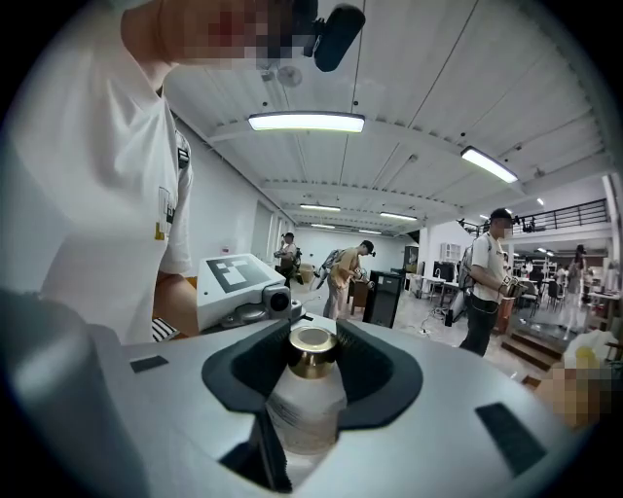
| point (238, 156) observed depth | 94 in |
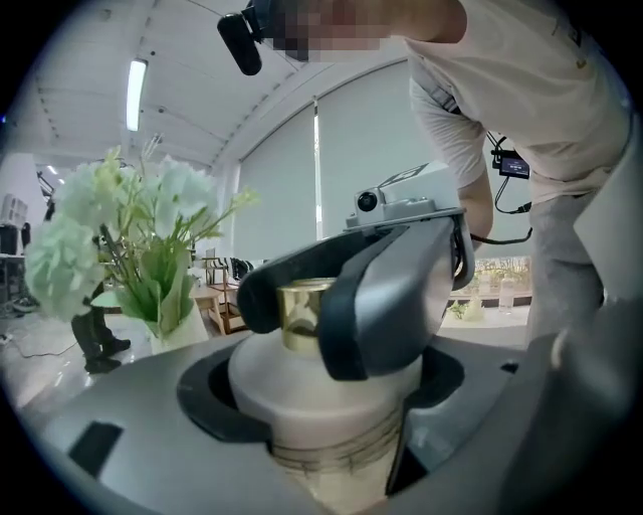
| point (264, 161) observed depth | 72 in |
